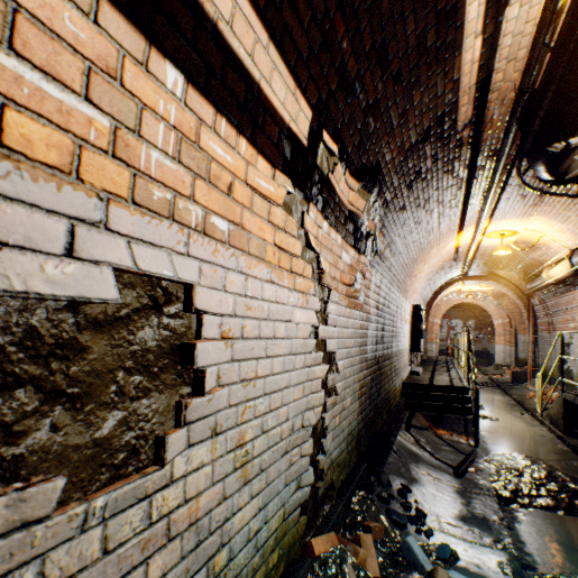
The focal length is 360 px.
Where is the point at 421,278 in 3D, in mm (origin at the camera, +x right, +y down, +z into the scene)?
(3785, -264, 10017)

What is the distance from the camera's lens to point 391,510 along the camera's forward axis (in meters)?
3.15

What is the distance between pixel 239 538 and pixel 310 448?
32.3 inches

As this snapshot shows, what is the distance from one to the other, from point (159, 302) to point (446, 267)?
41.7 ft

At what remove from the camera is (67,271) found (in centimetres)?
81

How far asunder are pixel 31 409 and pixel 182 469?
22.8 inches

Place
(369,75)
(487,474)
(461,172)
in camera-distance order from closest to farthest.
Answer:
(369,75) < (487,474) < (461,172)

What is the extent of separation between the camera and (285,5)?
1.61 meters

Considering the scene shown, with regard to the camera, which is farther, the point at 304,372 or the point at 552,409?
the point at 552,409

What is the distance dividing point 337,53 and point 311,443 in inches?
91.8

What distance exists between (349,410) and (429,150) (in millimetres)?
3097

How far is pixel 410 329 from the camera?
31.6 ft

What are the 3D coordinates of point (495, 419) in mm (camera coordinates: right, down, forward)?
(5132, 3235, 8390)

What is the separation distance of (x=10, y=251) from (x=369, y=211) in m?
3.08

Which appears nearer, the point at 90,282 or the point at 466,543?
the point at 90,282

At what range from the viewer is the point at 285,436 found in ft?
6.44

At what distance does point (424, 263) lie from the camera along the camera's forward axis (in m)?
8.94

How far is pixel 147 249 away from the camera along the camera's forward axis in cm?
106

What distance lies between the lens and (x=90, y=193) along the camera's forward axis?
35.7 inches

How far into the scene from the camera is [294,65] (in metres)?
1.80

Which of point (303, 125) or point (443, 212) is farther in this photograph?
point (443, 212)

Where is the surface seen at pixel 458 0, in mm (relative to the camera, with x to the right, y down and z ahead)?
(1213, -2037, 2625)

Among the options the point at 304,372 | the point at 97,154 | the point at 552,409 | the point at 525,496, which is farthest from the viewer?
the point at 552,409
